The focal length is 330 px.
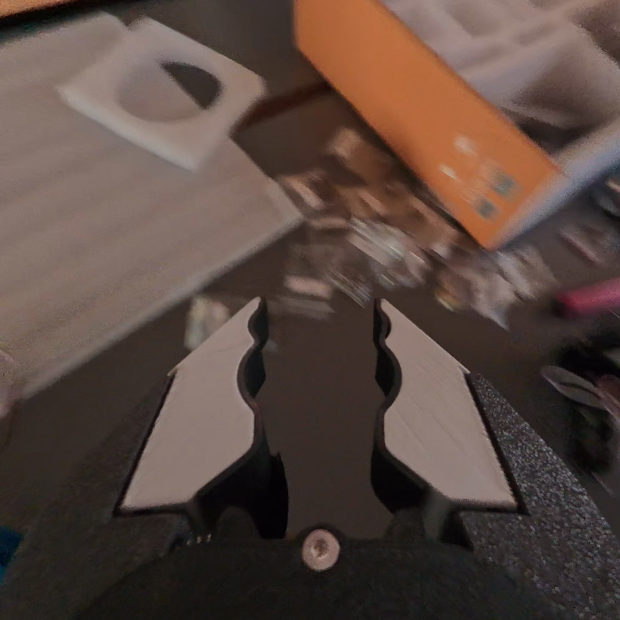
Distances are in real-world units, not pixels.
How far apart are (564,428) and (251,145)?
34.2 cm

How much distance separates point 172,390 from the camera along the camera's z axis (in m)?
0.087

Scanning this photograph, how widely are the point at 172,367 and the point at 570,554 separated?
224 mm

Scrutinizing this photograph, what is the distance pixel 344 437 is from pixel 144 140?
0.275 meters

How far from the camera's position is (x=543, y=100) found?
1.113 ft

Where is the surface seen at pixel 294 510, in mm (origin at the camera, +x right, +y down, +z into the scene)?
(-9, 125, 200)

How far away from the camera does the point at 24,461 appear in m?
0.201

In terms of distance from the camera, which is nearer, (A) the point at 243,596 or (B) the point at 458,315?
(A) the point at 243,596

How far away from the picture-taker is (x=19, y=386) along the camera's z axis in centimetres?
21.7

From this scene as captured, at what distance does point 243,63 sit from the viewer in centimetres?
35.0

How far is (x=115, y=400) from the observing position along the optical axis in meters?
0.218

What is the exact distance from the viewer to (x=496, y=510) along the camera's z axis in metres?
0.057

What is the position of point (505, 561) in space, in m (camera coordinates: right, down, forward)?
(0.031, 0.040, 0.049)

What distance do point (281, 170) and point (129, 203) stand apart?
0.126 metres

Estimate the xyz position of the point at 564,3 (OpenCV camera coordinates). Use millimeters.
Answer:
(244, -289, 329)

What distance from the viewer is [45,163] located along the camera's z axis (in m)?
0.283

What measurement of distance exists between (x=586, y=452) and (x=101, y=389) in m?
0.328

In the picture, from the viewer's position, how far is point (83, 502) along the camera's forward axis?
2.41 inches

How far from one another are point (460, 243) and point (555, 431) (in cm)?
16.5

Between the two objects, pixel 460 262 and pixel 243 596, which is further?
pixel 460 262
